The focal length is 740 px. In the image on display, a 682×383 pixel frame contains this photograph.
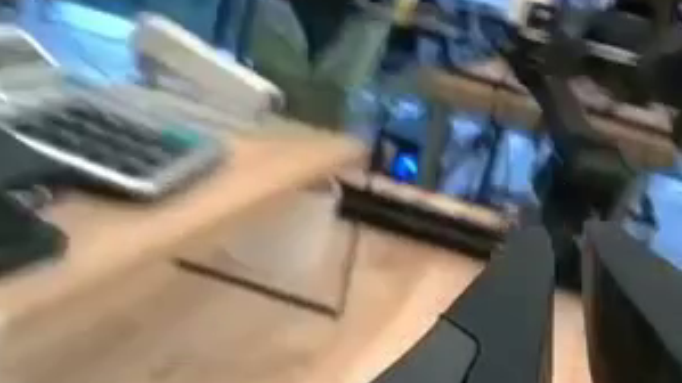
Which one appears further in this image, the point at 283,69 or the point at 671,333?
the point at 283,69

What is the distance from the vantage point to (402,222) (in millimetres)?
822

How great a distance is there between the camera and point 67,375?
0.504 m

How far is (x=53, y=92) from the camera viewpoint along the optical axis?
0.442 m

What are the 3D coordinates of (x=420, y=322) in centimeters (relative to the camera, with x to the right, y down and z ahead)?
(7.0, 11.1, 64.1)

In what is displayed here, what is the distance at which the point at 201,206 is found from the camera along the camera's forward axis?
0.404m

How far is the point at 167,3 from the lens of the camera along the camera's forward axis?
4.025 meters

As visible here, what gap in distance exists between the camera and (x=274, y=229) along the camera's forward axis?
66.2 cm

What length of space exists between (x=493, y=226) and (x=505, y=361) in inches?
31.33

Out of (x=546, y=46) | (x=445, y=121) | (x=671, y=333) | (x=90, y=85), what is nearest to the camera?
(x=671, y=333)

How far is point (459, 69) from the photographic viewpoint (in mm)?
1940

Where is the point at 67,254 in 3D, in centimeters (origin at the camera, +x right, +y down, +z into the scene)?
(-10.6, 2.4, 32.5)

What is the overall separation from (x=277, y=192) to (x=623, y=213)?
1.506ft

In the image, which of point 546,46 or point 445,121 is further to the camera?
point 445,121

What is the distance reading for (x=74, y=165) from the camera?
379 mm

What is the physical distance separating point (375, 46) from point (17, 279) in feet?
1.438

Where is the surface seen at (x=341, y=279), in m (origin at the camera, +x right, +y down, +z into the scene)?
(0.003, 0.078, 0.685)

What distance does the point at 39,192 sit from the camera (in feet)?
1.015

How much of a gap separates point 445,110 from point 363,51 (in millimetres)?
1346

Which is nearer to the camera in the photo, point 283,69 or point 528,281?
point 528,281

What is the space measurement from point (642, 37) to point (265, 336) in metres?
0.380

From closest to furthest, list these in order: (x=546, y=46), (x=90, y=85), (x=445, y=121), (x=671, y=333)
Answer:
1. (x=671, y=333)
2. (x=90, y=85)
3. (x=546, y=46)
4. (x=445, y=121)

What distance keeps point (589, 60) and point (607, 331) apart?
55.4 cm
